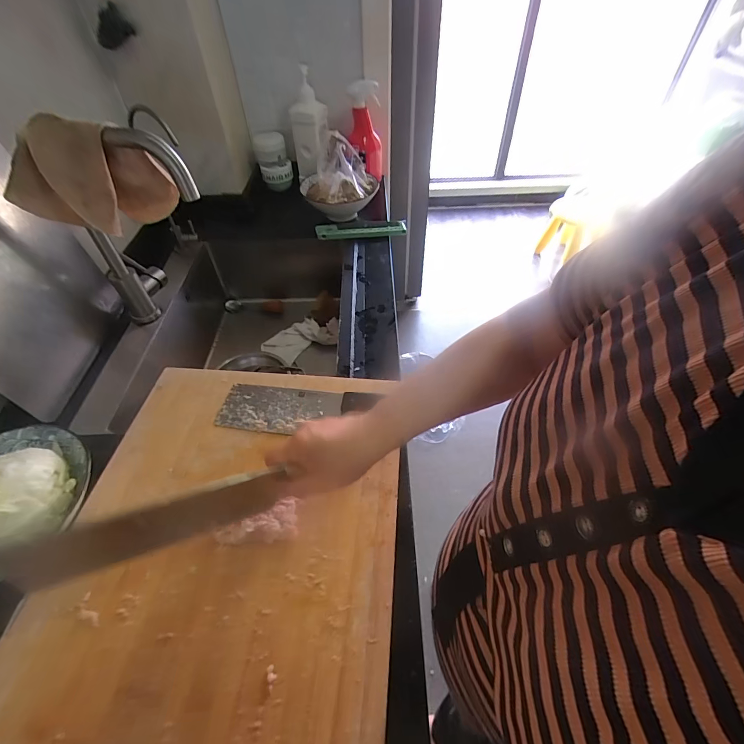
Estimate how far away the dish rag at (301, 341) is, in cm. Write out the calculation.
Opposite edges: (263, 351), (336, 318)
True size ≈ 19.6 cm
Size in pixels = sqrt((336 - 263)^2 + (351 - 318)^2) = 80 px
Focal length ≈ 370 px
Depth = focal length * true size / size in pixels = 370 * 19.6 / 80 = 90.7 cm
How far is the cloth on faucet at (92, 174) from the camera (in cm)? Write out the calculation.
Opposite edges: (11, 157), (179, 199)
True size ≈ 23.3 cm
Size in pixels = sqrt((179 - 11)^2 + (199 - 157)^2) = 173 px
Depth = focal length * true size / size in pixels = 370 * 23.3 / 173 = 49.8 cm
